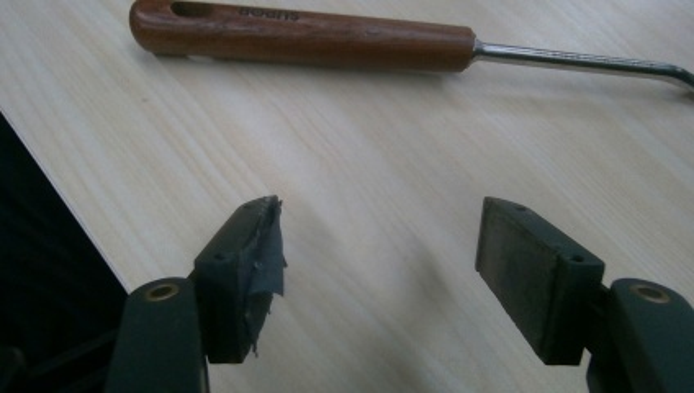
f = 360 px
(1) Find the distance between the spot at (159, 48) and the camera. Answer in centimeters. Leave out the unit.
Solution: 13.2
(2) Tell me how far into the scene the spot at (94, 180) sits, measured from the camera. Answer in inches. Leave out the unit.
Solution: 4.7
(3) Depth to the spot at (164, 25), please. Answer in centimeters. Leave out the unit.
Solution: 12.7
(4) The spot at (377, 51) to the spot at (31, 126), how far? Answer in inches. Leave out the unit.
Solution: 5.0
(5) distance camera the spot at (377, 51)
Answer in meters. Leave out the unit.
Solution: 0.138
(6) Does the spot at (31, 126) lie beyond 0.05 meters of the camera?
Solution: Yes
